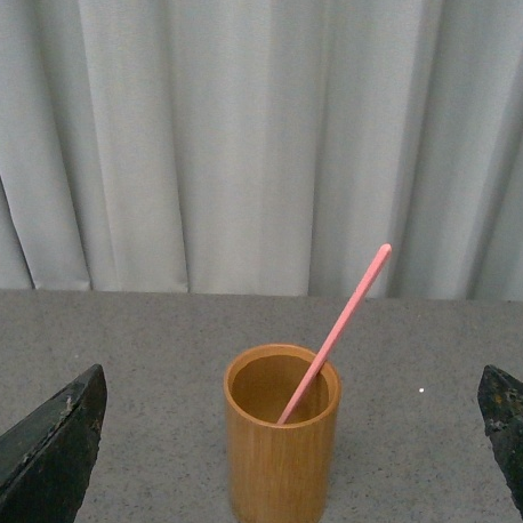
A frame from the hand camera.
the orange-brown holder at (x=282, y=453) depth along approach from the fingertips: 4.8 inches
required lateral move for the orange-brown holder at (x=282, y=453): Right
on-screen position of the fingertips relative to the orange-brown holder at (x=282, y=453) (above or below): Above
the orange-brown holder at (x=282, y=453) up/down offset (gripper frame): Down 7.0 inches
